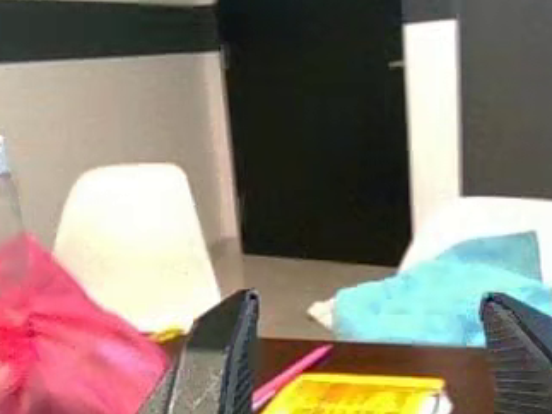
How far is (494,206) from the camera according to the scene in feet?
3.315

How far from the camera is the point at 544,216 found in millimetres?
961

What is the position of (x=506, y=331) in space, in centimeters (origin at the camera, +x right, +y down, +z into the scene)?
(3.4, 1.8, 10.0)

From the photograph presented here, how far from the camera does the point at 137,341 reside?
0.564 metres

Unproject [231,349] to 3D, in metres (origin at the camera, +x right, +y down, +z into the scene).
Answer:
(-0.006, 0.018, 0.090)

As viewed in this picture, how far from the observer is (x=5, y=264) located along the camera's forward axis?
554 millimetres

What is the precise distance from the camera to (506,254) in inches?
36.96

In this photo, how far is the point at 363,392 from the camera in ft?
1.736

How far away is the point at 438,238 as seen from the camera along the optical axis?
101.1 centimetres

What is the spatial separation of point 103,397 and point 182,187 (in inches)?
35.59

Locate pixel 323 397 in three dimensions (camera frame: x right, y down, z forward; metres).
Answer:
(0.037, 0.147, 0.533)

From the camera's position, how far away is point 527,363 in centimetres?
9.1

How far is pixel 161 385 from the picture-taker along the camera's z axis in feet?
0.277
